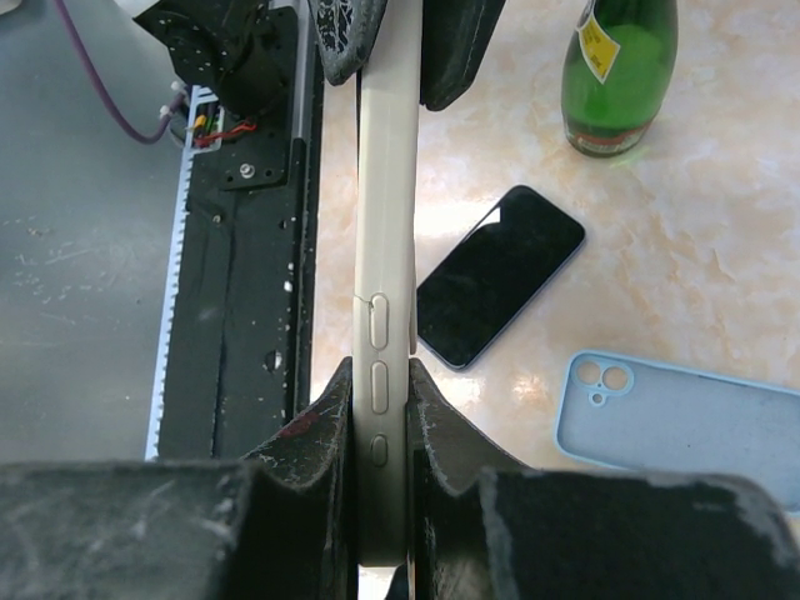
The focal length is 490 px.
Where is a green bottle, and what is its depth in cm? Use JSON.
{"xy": [623, 46], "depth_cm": 27.7}
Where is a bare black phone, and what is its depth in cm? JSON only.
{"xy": [520, 244], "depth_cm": 37.4}
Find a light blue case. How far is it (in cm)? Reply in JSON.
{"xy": [673, 419], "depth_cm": 32.1}
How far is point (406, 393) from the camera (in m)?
0.105
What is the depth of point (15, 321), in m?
0.487
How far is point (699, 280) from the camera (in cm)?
34.1
